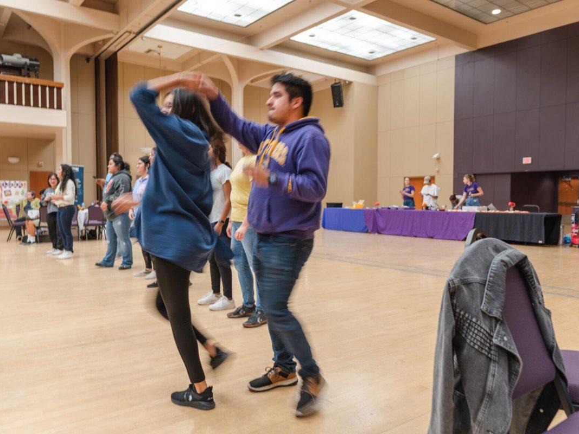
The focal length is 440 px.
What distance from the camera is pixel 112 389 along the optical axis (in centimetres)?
213

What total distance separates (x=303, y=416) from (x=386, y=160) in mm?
16160

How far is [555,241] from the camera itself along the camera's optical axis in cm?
906

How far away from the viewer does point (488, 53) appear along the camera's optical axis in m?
14.0

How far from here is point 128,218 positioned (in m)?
5.90

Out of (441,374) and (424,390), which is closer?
(441,374)

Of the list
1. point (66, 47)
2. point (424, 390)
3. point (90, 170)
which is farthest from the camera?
point (90, 170)

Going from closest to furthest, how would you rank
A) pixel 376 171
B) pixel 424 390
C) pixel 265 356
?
pixel 424 390
pixel 265 356
pixel 376 171

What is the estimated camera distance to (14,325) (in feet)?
10.6

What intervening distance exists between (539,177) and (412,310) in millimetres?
12792

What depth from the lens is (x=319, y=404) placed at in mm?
1992

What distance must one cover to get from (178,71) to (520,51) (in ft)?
38.4

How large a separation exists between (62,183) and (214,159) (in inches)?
166

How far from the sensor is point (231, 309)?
366 cm

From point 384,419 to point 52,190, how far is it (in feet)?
27.8

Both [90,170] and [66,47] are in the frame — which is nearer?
[66,47]

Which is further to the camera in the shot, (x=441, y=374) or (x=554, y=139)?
(x=554, y=139)

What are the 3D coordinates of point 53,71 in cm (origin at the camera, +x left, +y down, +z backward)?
(793, -488, -1487)

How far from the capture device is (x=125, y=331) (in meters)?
3.08

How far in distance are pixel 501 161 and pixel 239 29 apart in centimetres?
915

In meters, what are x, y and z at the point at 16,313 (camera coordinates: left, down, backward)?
(2.21, 0.78, -3.58)

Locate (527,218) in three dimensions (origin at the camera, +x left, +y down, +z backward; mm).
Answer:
(-4870, 27, -9050)

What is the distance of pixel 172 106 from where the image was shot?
6.11 feet
